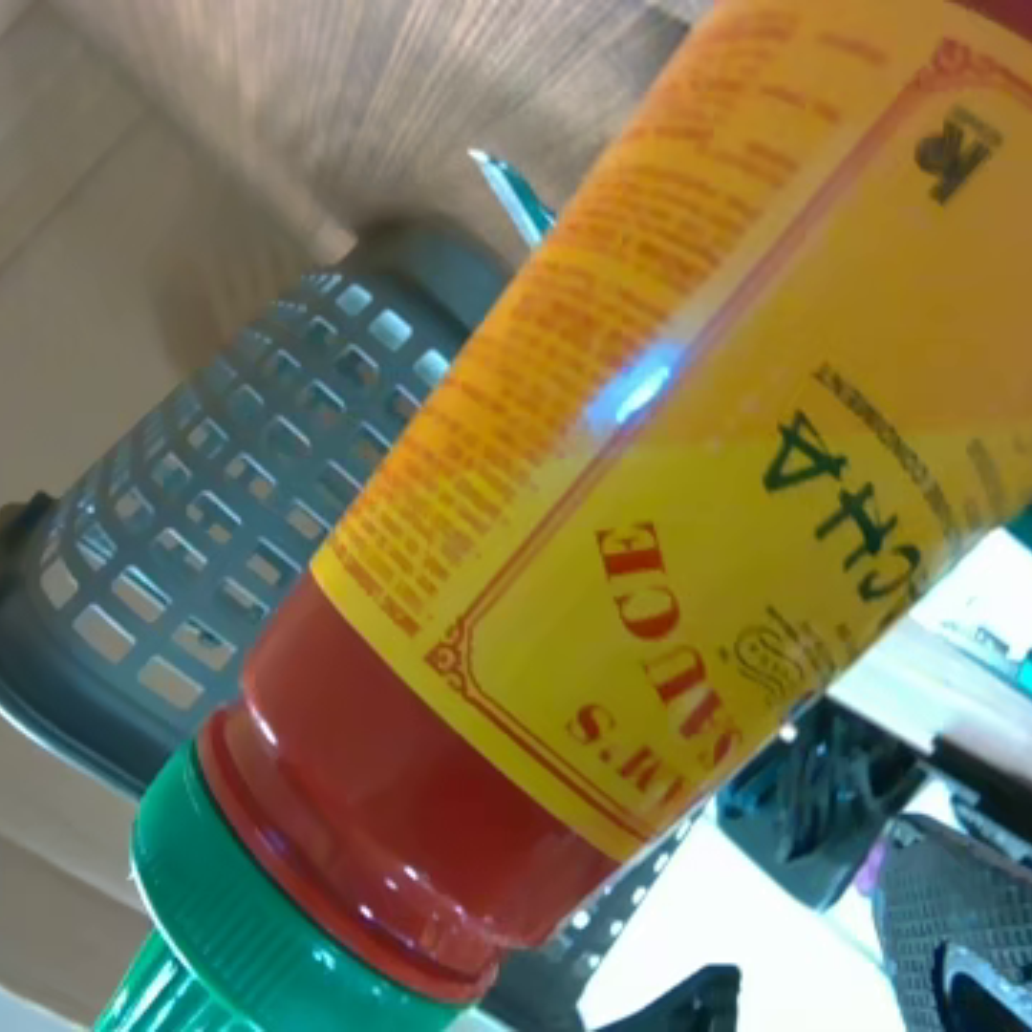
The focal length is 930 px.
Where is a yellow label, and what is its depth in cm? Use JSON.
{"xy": [855, 288], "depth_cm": 8.3}
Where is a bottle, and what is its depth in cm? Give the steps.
Pixel: (460, 786)
Endpoints: (507, 292), (861, 648)
Span in pixels = sqrt((861 - 507)^2 + (648 - 292)^2) = 502 px
Physical span ≈ 5.1 cm
Depth = focal length * physical span / span in pixels = 930 * 5.1 / 502 = 9.4 cm
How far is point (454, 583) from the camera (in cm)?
9.1
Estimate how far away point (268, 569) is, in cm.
41.3
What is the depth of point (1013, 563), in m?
0.170
